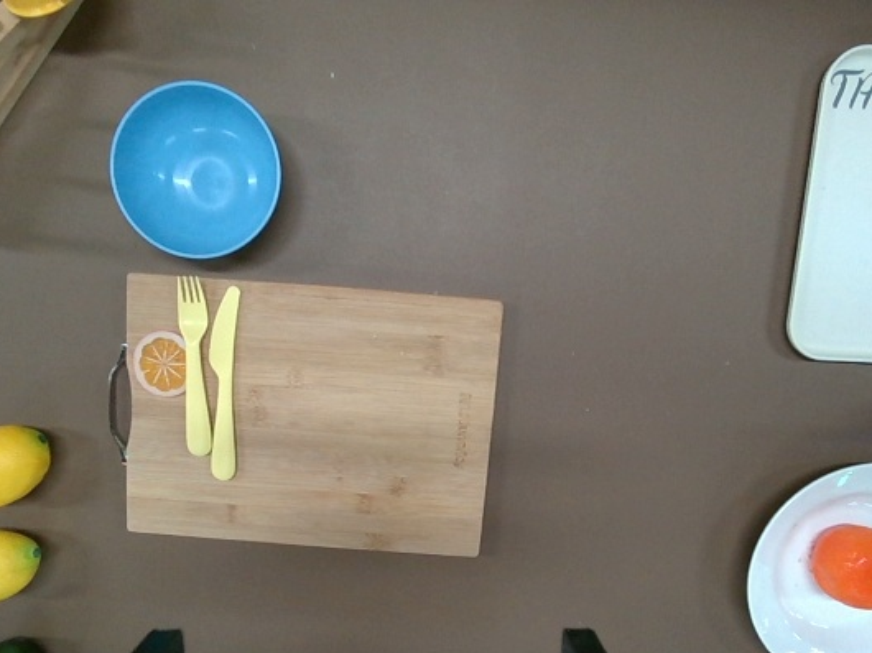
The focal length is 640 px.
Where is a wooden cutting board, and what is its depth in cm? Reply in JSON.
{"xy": [364, 387], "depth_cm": 56.9}
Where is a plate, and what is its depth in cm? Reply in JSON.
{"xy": [834, 645], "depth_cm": 62.2}
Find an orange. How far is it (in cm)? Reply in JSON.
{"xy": [858, 563], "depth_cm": 57.2}
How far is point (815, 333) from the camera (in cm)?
57.6
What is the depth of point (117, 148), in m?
0.498
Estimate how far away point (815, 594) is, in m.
0.620
